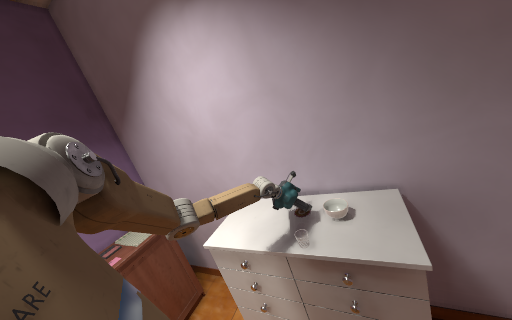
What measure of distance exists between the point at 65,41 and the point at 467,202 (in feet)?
8.897

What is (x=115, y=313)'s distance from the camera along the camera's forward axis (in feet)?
0.579

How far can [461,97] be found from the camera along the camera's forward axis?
2.196 feet

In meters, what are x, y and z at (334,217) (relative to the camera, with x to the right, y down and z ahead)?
(0.336, 0.246, 0.792)

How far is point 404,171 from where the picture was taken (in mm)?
834

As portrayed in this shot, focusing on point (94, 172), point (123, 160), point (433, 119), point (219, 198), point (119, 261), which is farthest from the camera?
point (123, 160)

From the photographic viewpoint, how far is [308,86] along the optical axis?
86.2 cm

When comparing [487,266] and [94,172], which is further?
[487,266]

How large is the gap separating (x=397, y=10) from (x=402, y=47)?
0.404ft

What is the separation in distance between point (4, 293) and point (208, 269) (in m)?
2.076

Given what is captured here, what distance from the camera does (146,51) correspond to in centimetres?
116.6

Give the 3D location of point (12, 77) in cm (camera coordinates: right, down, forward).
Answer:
(-156.5, -53.0, 119.0)

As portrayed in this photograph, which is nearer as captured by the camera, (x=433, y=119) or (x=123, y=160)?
(x=433, y=119)

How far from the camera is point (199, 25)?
0.963 m

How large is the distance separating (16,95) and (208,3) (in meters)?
1.386

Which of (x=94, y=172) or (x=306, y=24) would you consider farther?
(x=306, y=24)

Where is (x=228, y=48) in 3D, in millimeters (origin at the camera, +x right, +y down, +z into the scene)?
(-141, -570, 947)

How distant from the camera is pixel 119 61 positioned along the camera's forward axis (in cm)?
129.4

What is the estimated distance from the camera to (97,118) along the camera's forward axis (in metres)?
1.544

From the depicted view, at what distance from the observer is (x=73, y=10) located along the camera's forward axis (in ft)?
4.224

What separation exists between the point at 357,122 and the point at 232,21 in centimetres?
75.8

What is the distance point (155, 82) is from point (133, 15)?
1.226ft

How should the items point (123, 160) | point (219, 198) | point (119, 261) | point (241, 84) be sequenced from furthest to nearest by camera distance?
1. point (123, 160)
2. point (119, 261)
3. point (241, 84)
4. point (219, 198)
